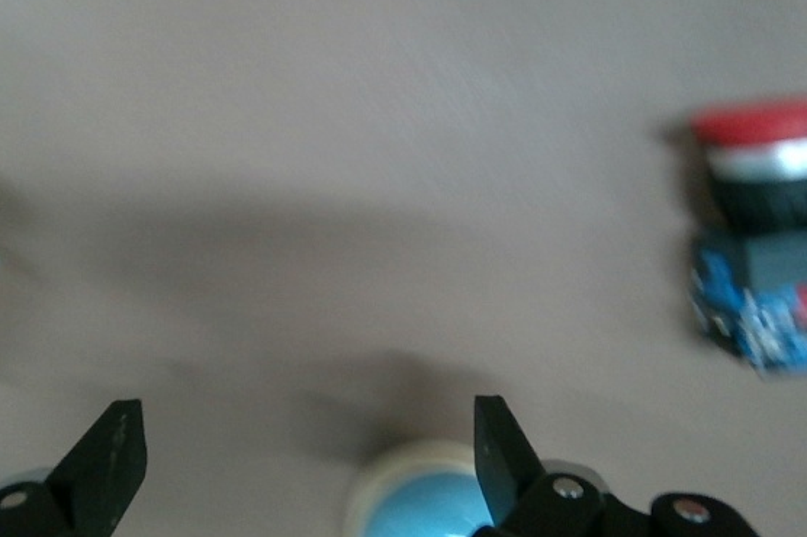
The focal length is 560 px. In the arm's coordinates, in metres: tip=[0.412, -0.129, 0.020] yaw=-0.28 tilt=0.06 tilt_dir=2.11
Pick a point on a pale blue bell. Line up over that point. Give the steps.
Pale blue bell: at (424, 514)
Where the gripper would land: (318, 366)
Error right in the image ≈ 0.035 m
Error up in the image ≈ -0.041 m
Image right, in the arm's axes = (cos(yaw), sin(yaw)) = (cos(-0.28), sin(-0.28)) = (0.961, -0.276)
Image up, in the arm's axes = (-sin(yaw), cos(yaw)) = (0.276, 0.961)
Move = error right * image right + error up * image up = 0.035 * (0.961, -0.276) + (-0.041) * (0.276, 0.961) = (0.022, -0.049) m
New position = tip + move = (0.412, -0.129) + (0.022, -0.049) = (0.434, -0.178) m
Distance to move = sqrt(0.022^2 + (-0.049)^2) = 0.054 m
Lined up already (within 0.02 m)? 0.054 >= 0.02, so no
